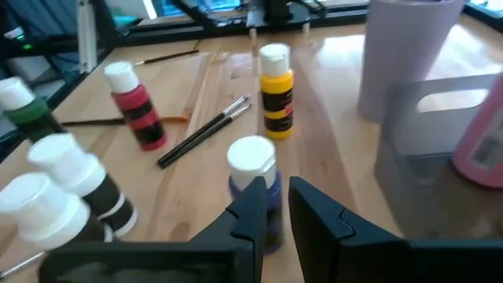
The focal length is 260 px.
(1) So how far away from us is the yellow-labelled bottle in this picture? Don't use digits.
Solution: Two hundred thirty-eight millimetres
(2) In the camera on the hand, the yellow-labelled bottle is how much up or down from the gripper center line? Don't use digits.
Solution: Up by twenty-nine millimetres
